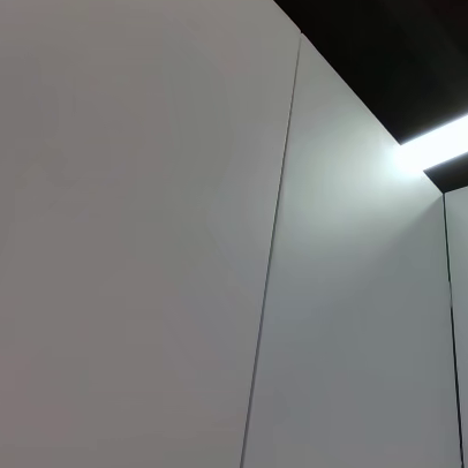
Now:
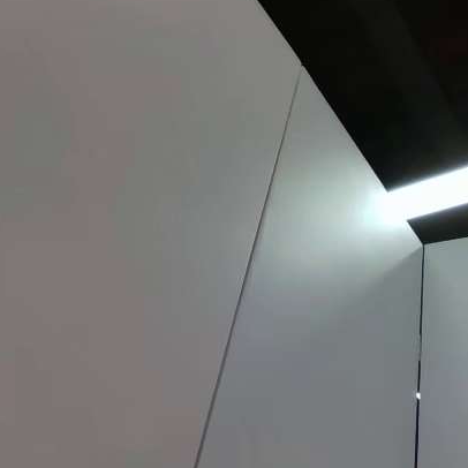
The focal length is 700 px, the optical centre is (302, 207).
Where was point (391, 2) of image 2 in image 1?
out of view
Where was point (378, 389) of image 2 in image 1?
[413, 340]
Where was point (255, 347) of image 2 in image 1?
[287, 316]
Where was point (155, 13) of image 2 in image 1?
[148, 5]
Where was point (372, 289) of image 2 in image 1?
[397, 245]
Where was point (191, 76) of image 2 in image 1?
[193, 62]
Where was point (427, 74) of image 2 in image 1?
[431, 18]
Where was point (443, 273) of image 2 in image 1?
[465, 220]
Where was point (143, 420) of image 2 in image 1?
[190, 397]
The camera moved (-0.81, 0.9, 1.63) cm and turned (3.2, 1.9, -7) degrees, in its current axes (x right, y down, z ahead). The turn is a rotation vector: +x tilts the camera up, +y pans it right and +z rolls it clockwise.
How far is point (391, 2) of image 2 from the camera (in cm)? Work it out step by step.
Same point in image 1: out of view, so can't triangulate
Depth by eye ≈ 264.9 cm
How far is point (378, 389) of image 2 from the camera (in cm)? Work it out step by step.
Same point in image 1: (413, 340)
Lens distortion: small
With the camera's turn undone = (413, 340) rotated by (-3.2, -1.9, 7) degrees = (371, 392)
Parallax in x = 371 - 378 = -7 px, too small to triangulate
Depth by eye ≈ 91.1 cm
